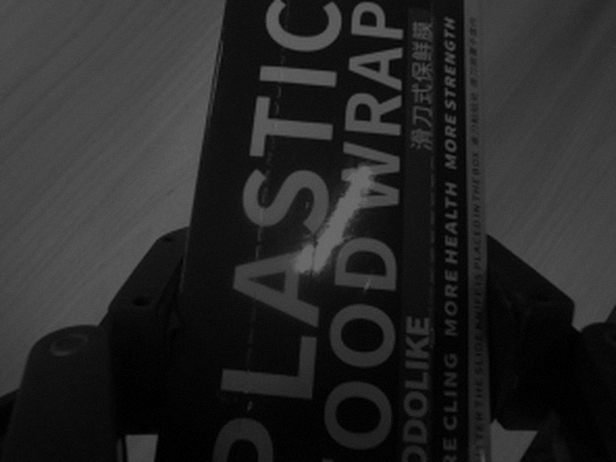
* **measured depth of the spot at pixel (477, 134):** 0.091 m
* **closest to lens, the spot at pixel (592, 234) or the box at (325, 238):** the box at (325, 238)
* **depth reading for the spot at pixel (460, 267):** 0.084 m
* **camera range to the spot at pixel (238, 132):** 0.088 m
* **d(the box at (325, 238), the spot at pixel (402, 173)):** 0.020 m
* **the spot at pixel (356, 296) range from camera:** 0.081 m
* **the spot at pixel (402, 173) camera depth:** 0.088 m
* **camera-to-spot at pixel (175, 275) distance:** 0.084 m
